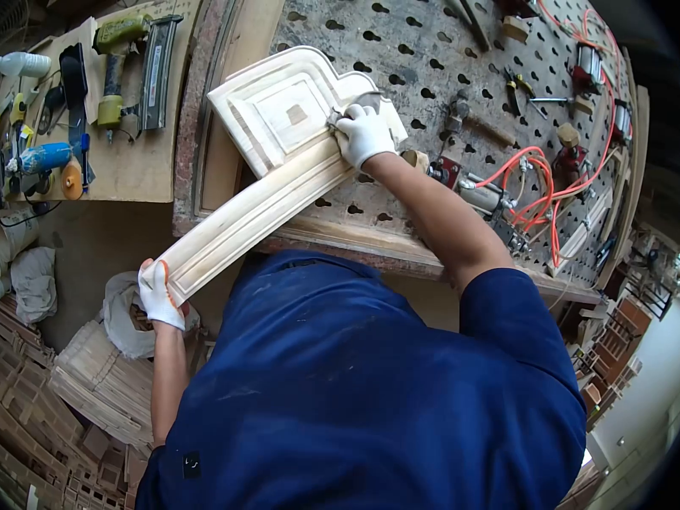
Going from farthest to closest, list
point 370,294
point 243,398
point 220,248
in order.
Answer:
point 220,248 → point 370,294 → point 243,398

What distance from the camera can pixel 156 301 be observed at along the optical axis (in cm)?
36.0

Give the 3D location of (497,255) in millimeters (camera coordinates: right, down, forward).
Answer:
(196, 1, 283)

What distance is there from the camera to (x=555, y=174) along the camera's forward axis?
68.8 cm

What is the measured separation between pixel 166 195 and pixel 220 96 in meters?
0.24

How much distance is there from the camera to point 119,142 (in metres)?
0.38

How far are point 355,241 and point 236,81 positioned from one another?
0.43 metres

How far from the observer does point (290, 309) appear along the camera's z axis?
0.982ft

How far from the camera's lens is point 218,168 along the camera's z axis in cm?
50.0

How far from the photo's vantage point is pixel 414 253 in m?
0.67

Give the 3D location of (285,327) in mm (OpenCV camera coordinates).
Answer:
(-58, 79, 273)

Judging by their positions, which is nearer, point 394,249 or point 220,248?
point 220,248

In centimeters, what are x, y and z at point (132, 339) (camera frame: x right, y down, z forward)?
(-107.5, 45.6, 100.8)

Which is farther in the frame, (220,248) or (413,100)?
(413,100)

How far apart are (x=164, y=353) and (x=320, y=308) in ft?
0.95

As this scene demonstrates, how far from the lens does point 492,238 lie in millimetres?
289

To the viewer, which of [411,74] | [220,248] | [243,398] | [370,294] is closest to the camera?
[243,398]

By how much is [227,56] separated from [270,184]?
29.3cm

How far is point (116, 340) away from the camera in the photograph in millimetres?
955

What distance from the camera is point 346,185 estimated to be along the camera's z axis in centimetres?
64.1

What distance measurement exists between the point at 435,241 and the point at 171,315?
43.4 cm

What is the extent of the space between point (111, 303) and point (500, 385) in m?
1.62
